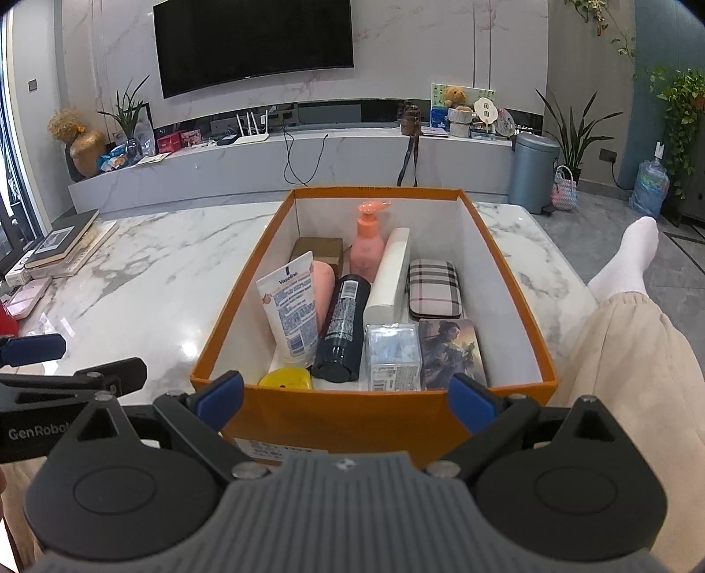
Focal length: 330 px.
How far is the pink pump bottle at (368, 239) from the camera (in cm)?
41.0
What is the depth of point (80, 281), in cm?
47.9
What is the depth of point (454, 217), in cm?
39.9
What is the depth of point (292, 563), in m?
0.034
